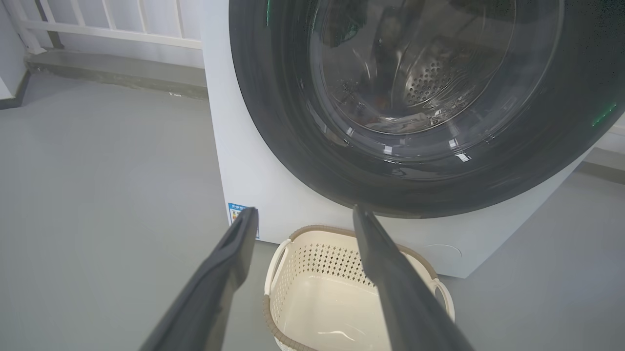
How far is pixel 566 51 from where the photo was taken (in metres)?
0.248

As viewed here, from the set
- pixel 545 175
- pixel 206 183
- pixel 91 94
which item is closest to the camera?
pixel 545 175

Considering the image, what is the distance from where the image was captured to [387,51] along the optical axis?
318 millimetres

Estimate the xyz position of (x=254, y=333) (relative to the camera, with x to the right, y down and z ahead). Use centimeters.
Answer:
(-10.8, 30.2, 43.3)

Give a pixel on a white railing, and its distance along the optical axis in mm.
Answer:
(124,33), 915 mm

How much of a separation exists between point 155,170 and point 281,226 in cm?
45.8

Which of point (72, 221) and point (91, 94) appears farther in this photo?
point (91, 94)

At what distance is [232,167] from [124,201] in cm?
40.0

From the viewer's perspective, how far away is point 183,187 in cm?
68.2

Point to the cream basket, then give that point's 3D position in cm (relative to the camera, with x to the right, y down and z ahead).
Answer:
(317,263), at (1.1, 20.5, 51.6)

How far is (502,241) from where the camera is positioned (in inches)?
18.06

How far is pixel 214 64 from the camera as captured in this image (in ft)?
1.093

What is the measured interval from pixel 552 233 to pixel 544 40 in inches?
29.75

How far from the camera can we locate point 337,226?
48.9 cm

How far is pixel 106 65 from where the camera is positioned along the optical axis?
0.997 metres

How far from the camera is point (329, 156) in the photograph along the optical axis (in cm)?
36.6

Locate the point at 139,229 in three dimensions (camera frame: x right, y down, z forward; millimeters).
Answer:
(-415, 145, 561)

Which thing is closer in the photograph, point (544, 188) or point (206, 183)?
point (544, 188)

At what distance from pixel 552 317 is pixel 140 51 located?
1619 mm

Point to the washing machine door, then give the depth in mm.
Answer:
(273, 122), 338 mm
